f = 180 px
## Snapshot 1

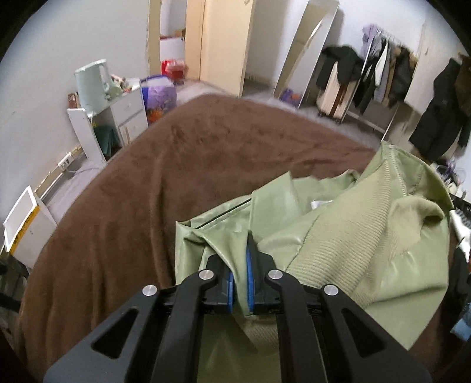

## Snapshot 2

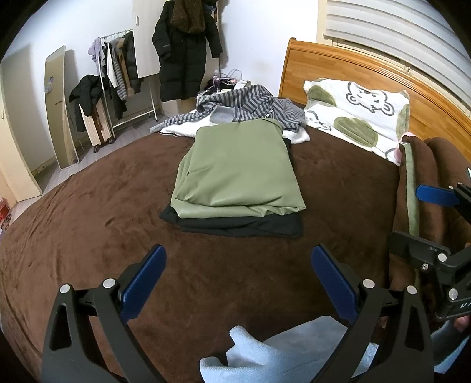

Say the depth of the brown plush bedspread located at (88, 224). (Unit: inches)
The brown plush bedspread located at (88, 224) sits about 14.4 in away.

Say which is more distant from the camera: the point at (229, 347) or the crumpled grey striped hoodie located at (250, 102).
The crumpled grey striped hoodie located at (250, 102), I'd say.

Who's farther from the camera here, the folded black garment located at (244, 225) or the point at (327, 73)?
Farther: the point at (327, 73)

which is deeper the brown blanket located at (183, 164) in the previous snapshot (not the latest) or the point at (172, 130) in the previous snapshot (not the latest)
The point at (172, 130) in the previous snapshot (not the latest), it's more distant.

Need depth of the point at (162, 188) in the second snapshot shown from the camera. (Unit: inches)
The camera is 18.2 in from the point at (162, 188) in the second snapshot shown.

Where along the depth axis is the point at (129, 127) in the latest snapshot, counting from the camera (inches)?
It's about 73.5 in away.

